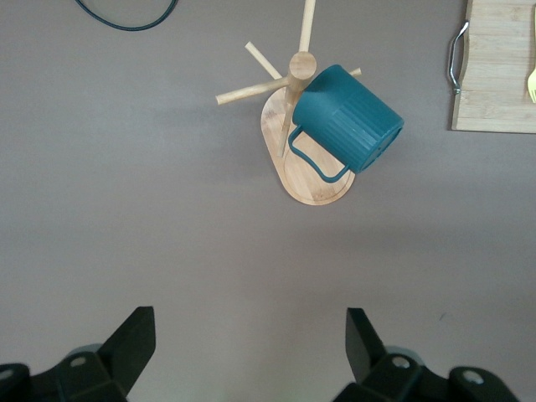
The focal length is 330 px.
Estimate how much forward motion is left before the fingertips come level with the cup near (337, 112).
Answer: About 0.174 meters.
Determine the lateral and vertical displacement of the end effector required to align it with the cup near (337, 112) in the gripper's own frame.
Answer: 0.078 meters right, 0.140 meters up.
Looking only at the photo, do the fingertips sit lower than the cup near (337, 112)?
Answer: Yes.
